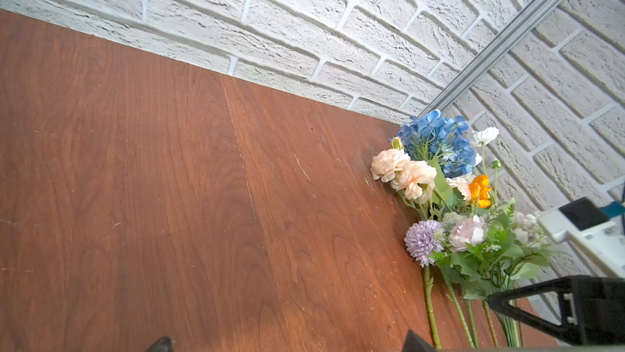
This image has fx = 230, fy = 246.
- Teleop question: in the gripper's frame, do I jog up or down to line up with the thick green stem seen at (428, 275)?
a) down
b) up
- a) down
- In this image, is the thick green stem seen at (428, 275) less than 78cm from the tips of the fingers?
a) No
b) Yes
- b) Yes
